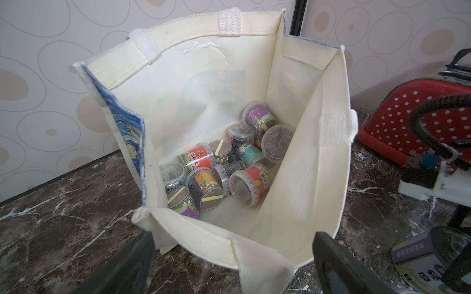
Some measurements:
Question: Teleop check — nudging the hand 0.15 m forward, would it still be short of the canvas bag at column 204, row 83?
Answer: Yes.

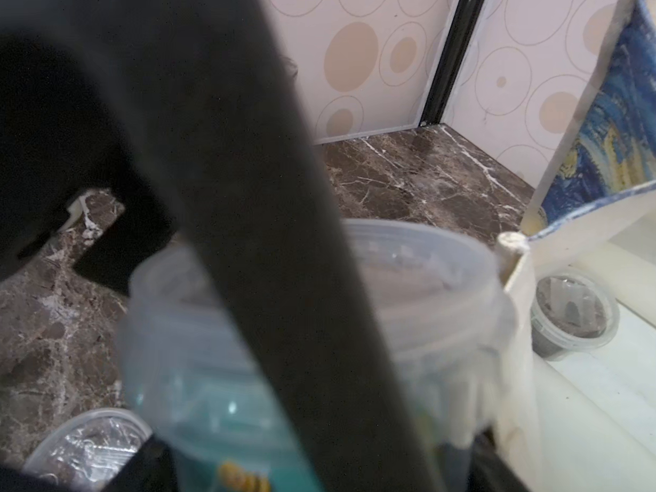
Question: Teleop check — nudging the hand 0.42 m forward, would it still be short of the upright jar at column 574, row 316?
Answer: No.

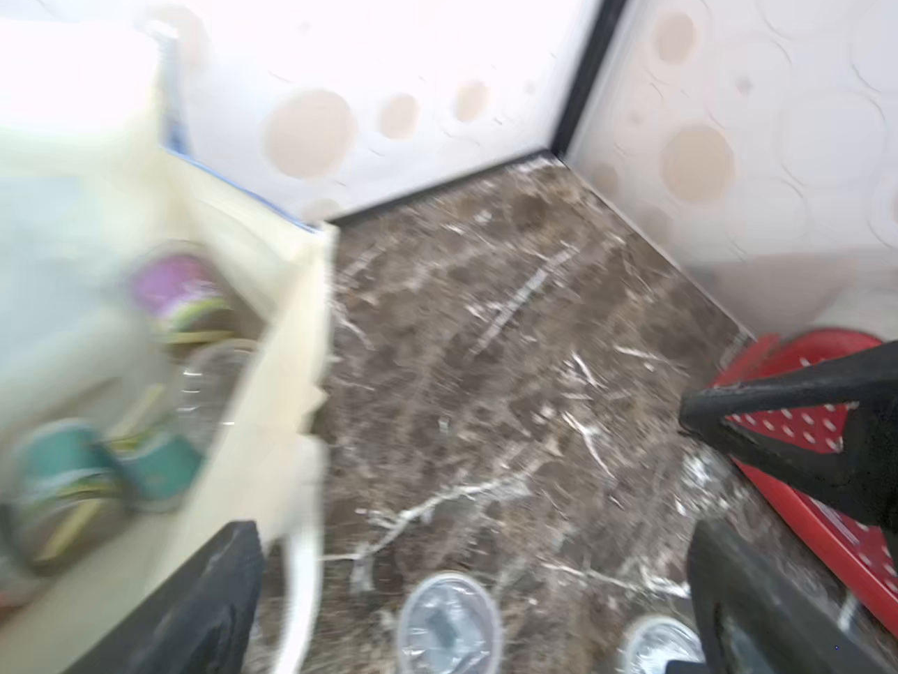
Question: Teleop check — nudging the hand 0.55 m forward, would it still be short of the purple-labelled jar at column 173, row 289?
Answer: No.

